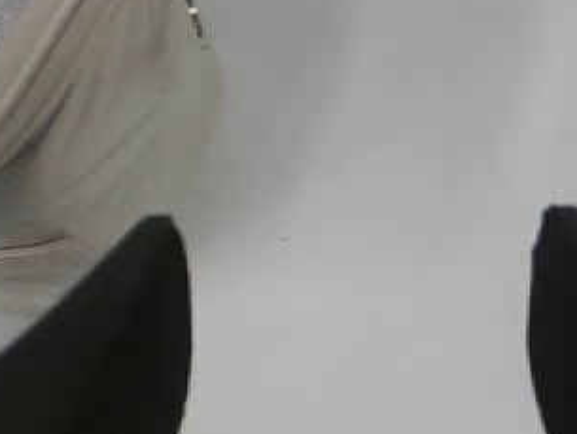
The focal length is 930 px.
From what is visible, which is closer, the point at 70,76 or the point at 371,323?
the point at 70,76

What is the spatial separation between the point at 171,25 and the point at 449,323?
156 millimetres

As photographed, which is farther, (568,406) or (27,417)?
(568,406)

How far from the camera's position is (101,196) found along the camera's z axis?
30.5cm

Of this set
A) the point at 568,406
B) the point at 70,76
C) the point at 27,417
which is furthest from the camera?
the point at 70,76

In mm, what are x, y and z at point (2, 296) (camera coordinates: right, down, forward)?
(-105, 28, 363)

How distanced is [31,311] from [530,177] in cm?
20.5

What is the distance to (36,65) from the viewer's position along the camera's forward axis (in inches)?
10.12

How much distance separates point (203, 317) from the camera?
38.1 centimetres

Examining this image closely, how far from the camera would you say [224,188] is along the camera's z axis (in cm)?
39.8

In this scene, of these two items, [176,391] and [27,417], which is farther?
[176,391]

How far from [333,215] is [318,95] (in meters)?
0.06

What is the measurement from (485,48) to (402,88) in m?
0.04

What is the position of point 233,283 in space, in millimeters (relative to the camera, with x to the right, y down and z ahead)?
(-22, 26, 383)

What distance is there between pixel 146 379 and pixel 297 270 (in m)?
0.28

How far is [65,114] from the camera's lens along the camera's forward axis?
26.5 cm

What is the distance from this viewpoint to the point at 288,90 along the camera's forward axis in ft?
1.34

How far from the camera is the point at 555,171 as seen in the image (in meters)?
0.38

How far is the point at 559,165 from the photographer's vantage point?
38.1cm

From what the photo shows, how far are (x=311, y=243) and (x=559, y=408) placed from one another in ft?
0.90

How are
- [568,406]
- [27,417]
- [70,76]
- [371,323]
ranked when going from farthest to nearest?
1. [371,323]
2. [70,76]
3. [568,406]
4. [27,417]

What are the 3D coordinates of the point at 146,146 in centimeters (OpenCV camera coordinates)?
(-5.0, -2.5, 33.1)

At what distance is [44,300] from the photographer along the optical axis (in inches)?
14.12
